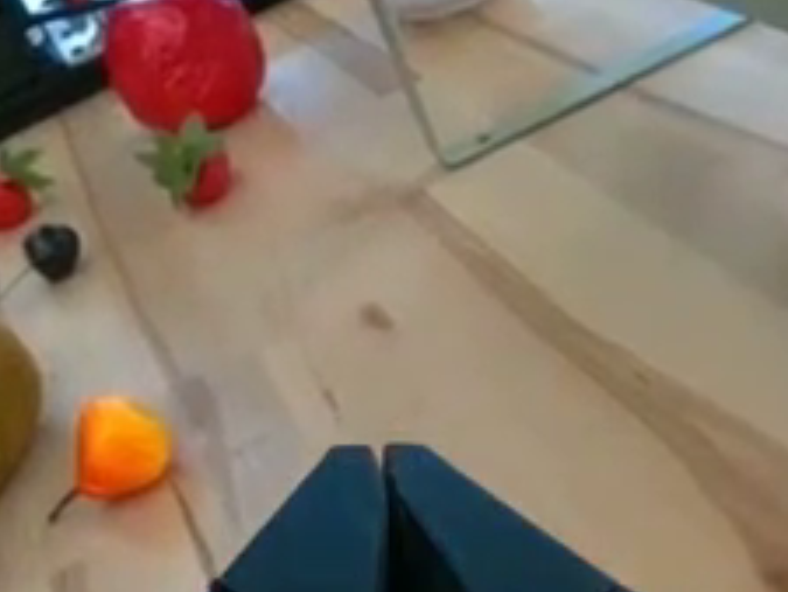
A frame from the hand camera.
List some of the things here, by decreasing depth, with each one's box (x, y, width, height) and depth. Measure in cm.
1. red strawberry: [137, 116, 98, 94], 49.8 cm
2. orange habanero pepper: [49, 396, 126, 122], 34.6 cm

